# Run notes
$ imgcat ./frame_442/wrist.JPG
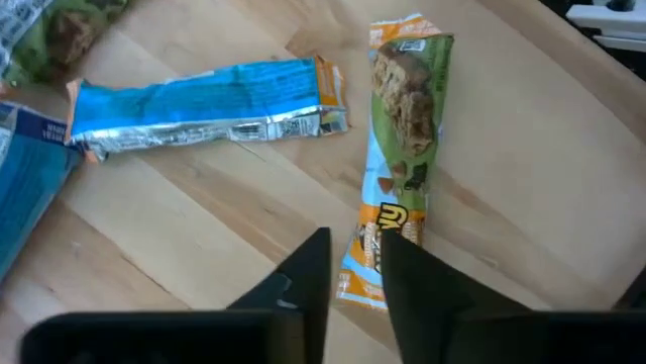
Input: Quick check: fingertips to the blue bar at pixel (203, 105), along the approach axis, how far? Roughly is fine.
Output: 6 cm
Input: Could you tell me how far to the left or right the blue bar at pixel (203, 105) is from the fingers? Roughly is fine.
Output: left by 7 cm
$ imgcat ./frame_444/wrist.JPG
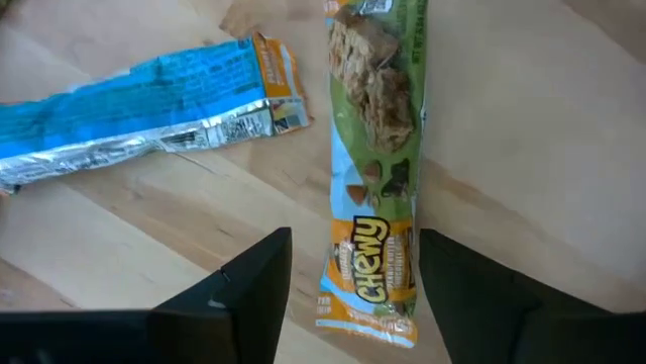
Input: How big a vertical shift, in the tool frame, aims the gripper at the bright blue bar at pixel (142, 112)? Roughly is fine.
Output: up by 4 cm
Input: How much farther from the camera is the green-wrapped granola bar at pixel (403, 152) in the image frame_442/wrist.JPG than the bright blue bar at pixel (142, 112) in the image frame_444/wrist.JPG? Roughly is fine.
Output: 3 cm
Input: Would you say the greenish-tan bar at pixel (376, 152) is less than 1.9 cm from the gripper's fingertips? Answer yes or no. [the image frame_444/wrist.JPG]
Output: no
